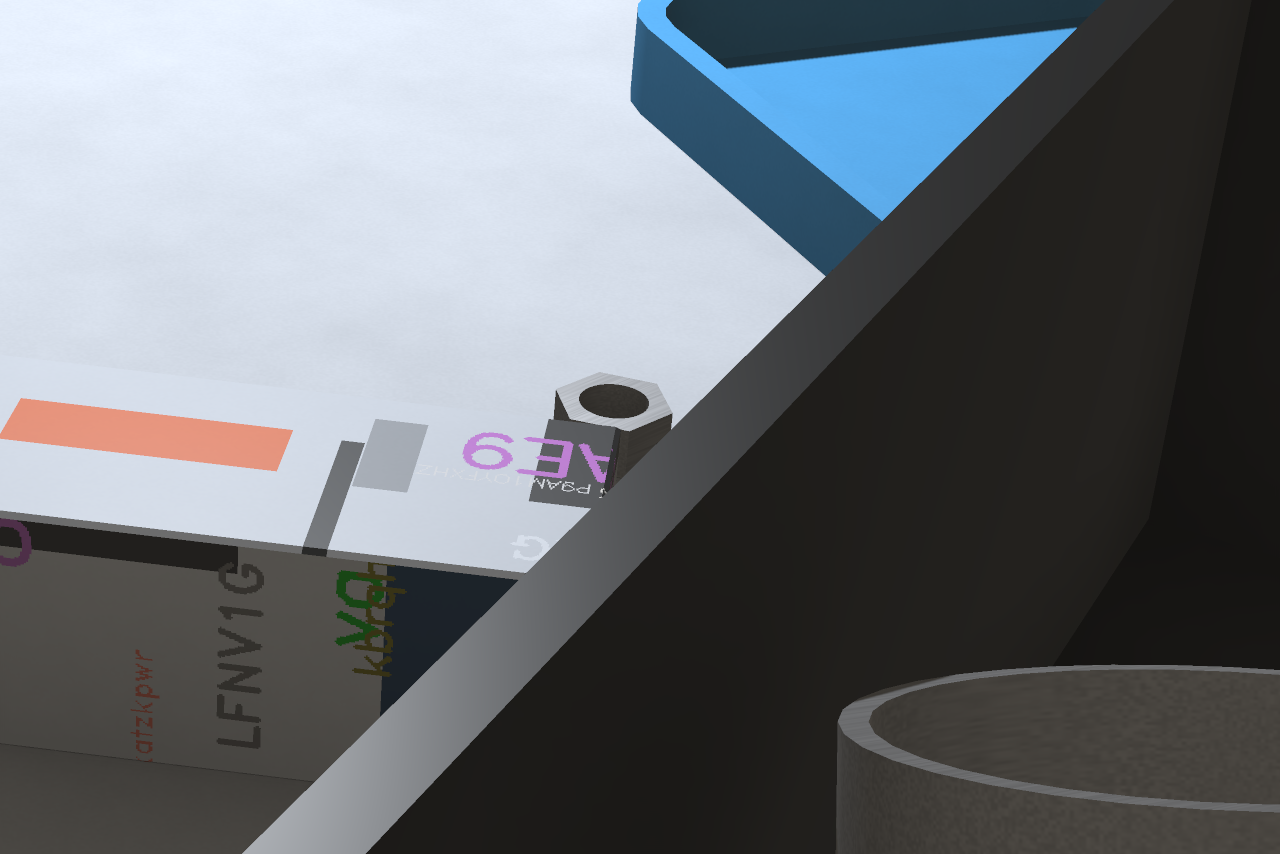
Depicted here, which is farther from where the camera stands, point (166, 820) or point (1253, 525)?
point (1253, 525)

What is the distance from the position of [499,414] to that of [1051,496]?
3.43 inches

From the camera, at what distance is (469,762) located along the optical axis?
0.811ft

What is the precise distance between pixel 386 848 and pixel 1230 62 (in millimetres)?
279

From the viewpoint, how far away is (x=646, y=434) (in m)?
0.522

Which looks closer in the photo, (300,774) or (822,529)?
(822,529)

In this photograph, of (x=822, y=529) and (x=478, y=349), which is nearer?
(x=822, y=529)

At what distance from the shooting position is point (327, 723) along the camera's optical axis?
431 mm

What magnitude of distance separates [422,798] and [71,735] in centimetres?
20.8

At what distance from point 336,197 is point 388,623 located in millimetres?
212

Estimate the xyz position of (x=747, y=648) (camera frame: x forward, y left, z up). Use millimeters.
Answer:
(313, -12, -24)

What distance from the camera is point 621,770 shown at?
286 millimetres

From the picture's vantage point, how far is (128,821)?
425mm

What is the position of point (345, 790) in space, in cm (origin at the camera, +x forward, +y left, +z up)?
(23.9, 2.4, -3.0)

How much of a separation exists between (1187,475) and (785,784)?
191 millimetres

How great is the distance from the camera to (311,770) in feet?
1.428

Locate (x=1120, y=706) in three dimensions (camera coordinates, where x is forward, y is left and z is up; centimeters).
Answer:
(31.4, -5.2, -3.0)

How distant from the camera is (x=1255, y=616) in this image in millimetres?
495

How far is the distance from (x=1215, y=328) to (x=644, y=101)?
201mm

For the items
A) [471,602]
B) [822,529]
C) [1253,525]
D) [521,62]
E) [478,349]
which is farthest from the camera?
[521,62]

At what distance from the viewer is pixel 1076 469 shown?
449mm

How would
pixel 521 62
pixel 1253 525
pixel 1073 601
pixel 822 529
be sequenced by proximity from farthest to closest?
pixel 521 62 > pixel 1253 525 > pixel 1073 601 > pixel 822 529

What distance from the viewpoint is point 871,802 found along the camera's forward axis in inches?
10.56
